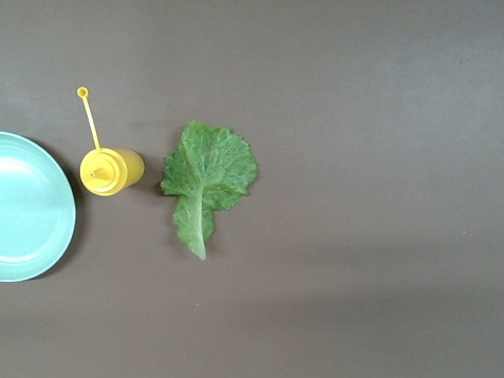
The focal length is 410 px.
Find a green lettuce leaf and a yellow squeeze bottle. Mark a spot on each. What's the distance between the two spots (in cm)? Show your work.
Green lettuce leaf: at (209, 172), depth ≈ 52.6 cm
Yellow squeeze bottle: at (109, 170), depth ≈ 39.7 cm
Difference in the image plane ≈ 10.5 cm
Depth difference = 52.6 - 39.7 = 12.9 cm
Total distance = √(difference in the image plane² + depth difference²) = √(10.5² + 12.9²) = 16.6 cm
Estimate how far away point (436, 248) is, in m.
0.56
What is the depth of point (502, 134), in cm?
52.7
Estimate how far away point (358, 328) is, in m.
0.59
